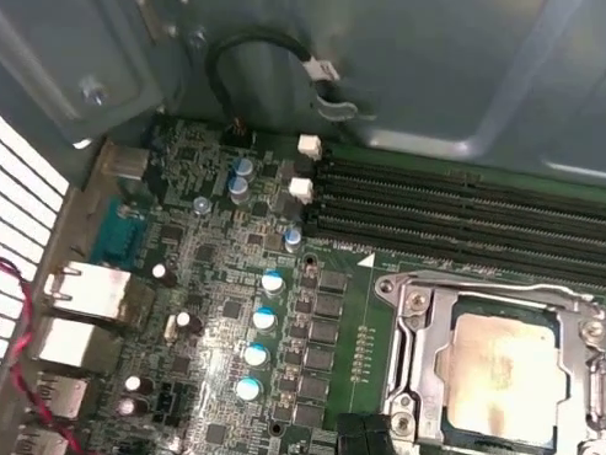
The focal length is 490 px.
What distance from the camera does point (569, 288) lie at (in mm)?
191

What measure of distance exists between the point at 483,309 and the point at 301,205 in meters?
0.082

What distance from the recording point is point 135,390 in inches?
6.78

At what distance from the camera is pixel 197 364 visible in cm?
18.6

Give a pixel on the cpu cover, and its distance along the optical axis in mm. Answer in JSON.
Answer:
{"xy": [417, 342], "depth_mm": 181}

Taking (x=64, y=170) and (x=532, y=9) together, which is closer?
(x=532, y=9)

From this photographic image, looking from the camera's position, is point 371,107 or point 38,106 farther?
point 371,107

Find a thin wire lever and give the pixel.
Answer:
(497, 283)

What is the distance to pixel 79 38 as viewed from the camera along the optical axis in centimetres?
13.7

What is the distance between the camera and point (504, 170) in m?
0.213

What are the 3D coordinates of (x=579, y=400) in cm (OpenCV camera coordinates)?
(10.2, 6.4, 17.0)

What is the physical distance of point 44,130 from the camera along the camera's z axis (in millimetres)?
155

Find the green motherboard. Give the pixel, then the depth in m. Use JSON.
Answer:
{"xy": [226, 354], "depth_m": 0.187}

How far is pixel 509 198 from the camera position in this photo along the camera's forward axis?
0.673 ft

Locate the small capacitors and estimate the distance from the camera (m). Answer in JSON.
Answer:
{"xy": [261, 317], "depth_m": 0.183}

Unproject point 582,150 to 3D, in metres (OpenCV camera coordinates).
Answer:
(0.114, -0.031, 0.192)

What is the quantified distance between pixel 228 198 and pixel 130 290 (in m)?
0.059

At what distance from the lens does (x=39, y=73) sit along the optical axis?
13.8 cm

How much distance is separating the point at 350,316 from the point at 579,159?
0.381 ft

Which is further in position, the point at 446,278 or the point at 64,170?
the point at 446,278

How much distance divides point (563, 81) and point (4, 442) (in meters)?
0.218
